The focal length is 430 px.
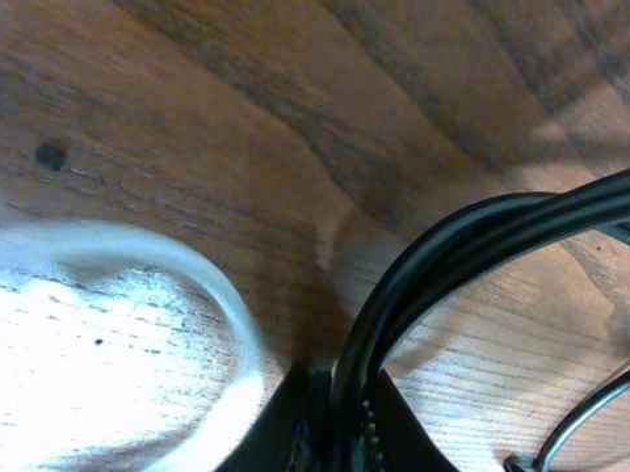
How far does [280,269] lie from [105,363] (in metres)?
0.04

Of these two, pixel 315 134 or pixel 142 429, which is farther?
pixel 142 429

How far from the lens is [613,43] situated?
0.07 meters

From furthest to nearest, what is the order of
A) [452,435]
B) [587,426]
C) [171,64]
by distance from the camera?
[587,426], [452,435], [171,64]

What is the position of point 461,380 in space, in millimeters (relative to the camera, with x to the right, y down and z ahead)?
(41, 41, 117)

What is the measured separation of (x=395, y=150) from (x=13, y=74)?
0.168ft

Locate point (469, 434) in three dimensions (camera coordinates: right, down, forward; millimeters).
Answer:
(52, 67, 140)

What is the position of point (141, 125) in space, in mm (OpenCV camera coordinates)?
(-23, -14, 57)

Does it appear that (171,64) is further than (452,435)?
No

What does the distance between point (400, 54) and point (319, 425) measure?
67mm

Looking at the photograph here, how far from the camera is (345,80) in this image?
0.06 metres

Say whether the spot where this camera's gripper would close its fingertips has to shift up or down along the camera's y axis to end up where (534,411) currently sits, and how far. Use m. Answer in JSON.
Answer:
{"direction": "down", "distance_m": 0.027}

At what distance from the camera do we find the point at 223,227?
69 mm

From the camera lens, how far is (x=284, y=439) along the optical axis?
62 millimetres

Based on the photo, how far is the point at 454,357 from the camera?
0.11 meters

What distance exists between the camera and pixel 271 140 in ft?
0.20

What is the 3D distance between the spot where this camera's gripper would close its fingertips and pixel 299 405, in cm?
2.2

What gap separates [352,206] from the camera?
0.07 m

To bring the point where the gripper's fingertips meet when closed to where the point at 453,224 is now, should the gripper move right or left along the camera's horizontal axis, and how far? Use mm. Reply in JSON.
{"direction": "right", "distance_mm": 22}

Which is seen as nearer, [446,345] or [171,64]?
[171,64]

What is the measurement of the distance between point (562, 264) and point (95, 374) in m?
0.10

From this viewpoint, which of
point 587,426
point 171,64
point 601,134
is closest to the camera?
point 171,64

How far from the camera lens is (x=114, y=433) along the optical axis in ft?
0.29

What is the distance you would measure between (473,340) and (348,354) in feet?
0.14

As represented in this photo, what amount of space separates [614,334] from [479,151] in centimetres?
9.6

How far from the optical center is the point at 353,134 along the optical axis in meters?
0.07

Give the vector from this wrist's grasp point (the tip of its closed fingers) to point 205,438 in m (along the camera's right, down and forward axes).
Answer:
(-0.029, 0.013, 0.005)
